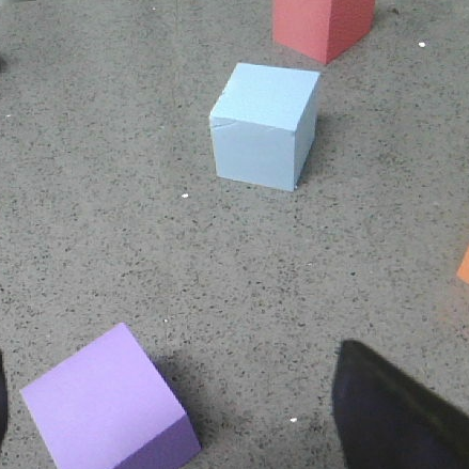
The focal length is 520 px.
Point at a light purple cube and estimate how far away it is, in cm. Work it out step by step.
Pixel: (112, 427)
Opposite edges: (53, 461), (168, 385)
Apparent size = √((168 - 53)² + (461 - 385)²) = 138 px
Real size ≈ 6.1 cm
Depth = focal length × real size / apparent size = 520 × 6.1 / 138 = 23.0 cm
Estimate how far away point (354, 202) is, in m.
0.369
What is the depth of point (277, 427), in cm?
28.8
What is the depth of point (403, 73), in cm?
43.9
